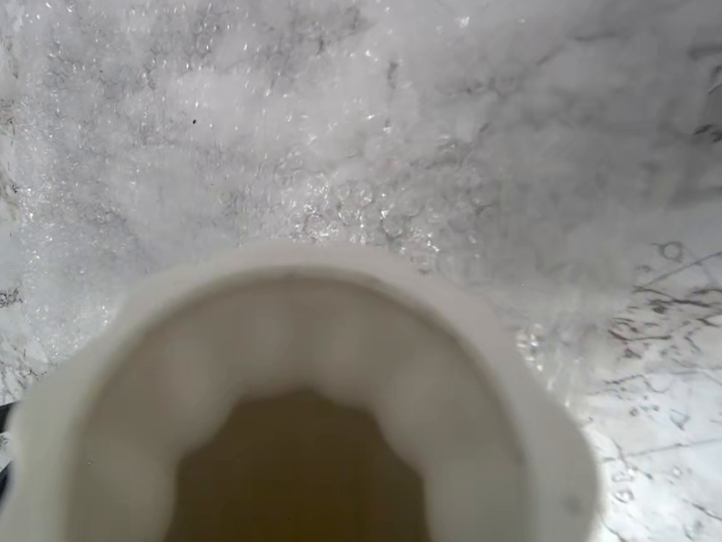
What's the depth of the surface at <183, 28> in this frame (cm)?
About 24.1 centimetres.
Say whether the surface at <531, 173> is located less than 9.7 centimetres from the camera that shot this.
No.
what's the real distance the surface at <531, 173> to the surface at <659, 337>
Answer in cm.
About 6.6 centimetres.
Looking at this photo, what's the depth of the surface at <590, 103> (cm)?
About 15.9 centimetres.
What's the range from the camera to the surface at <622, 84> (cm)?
About 15.5 centimetres.
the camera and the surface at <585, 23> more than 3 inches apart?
Yes.
